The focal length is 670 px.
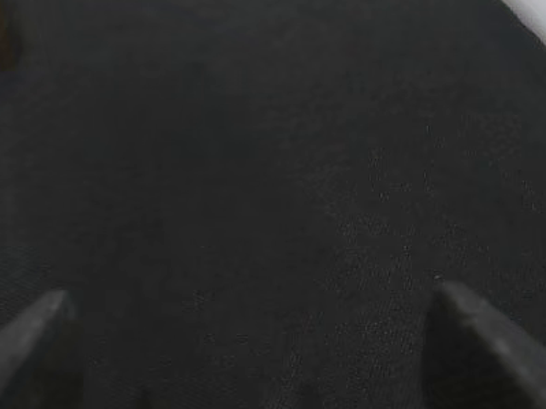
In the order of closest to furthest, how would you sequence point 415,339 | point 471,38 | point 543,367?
point 543,367
point 415,339
point 471,38

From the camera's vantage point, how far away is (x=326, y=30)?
0.389 meters

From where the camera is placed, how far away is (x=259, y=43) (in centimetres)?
38.5

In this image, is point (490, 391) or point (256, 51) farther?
point (256, 51)

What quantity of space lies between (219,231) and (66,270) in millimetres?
70

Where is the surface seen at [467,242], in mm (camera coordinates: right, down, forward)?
(86, 17, 299)

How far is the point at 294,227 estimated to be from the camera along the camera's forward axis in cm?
30.8

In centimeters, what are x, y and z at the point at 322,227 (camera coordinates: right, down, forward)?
(2.3, 1.1, 30.7)

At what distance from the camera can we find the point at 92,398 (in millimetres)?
264

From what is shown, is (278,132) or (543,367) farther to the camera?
(278,132)

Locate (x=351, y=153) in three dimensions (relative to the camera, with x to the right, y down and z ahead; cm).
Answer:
(3.9, -2.5, 33.3)

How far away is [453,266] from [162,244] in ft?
0.425

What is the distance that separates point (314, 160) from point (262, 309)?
8.5cm

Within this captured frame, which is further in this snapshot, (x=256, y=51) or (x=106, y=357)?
(x=256, y=51)

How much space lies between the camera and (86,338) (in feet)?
0.912

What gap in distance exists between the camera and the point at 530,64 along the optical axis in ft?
1.193

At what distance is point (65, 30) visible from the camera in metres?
0.400

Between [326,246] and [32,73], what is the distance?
20.1cm

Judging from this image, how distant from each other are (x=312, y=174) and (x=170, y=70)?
109mm

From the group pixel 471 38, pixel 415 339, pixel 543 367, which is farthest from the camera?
pixel 471 38

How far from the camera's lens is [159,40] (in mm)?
391

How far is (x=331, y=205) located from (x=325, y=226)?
0.040 ft

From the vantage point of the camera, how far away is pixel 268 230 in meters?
0.308
